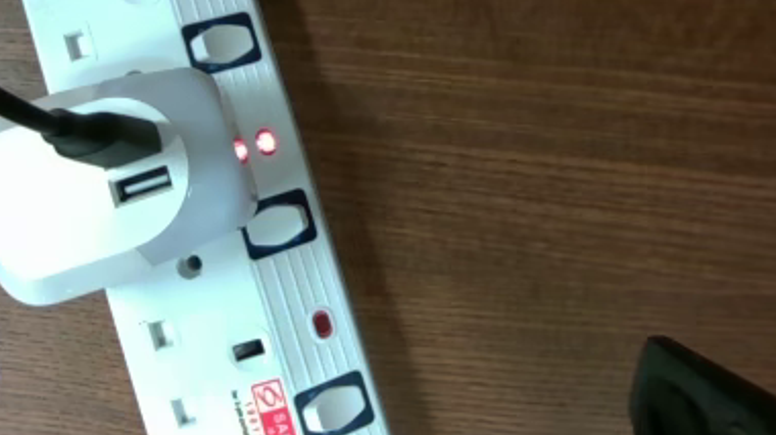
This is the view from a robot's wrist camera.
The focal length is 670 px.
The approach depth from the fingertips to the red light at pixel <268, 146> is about 10.0 cm.
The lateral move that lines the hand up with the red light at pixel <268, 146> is 1.4 cm left.
